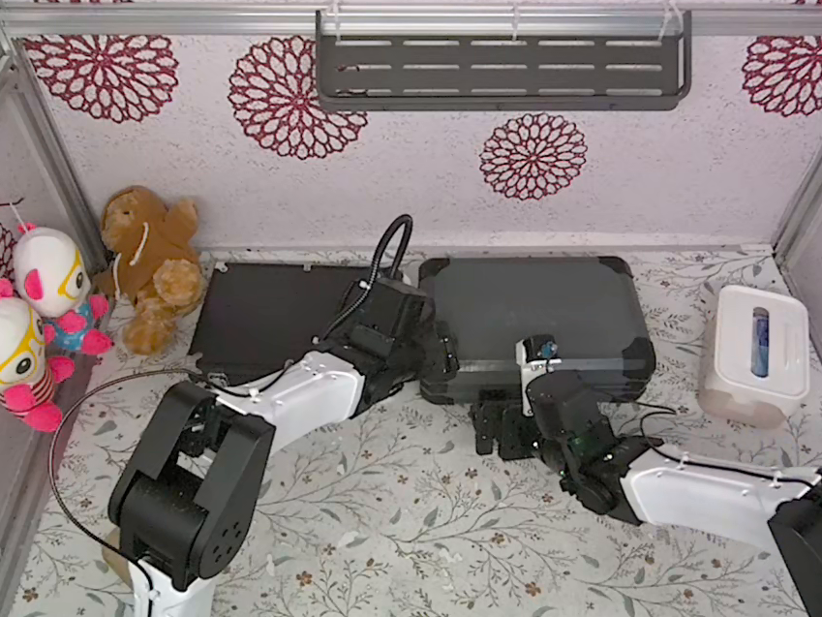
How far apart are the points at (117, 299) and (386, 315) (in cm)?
58.8
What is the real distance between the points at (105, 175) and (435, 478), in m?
0.710
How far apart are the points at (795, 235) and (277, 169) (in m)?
0.878
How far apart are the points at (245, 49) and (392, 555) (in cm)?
70.5
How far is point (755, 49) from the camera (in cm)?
100.6
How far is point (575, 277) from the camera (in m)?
1.077
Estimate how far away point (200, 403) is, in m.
0.562
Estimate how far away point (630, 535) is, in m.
0.921
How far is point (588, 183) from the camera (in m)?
1.195
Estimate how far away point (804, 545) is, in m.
0.481
